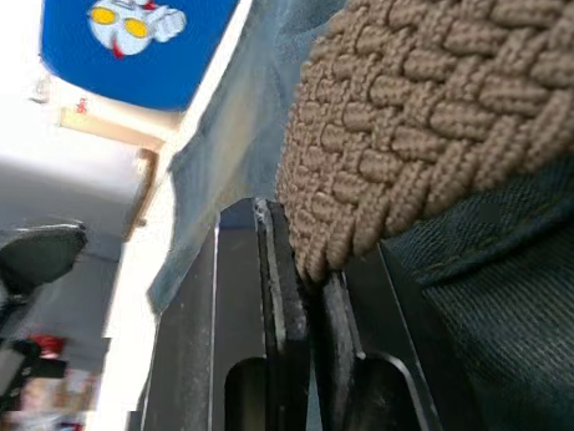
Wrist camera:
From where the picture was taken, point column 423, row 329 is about 6.4 cm away.
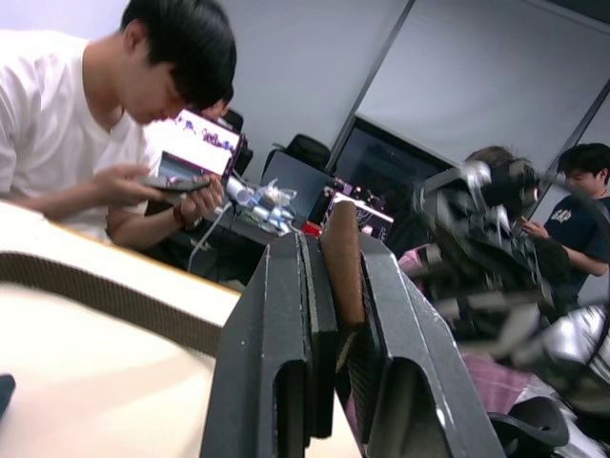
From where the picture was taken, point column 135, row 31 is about 63.2 cm away.
